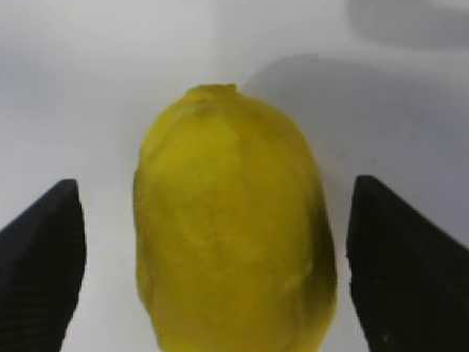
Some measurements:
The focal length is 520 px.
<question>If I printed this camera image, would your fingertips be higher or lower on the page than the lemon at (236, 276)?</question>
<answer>Higher.</answer>
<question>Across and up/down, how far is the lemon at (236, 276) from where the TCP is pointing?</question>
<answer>Right 0.4 centimeters / down 0.1 centimeters.</answer>
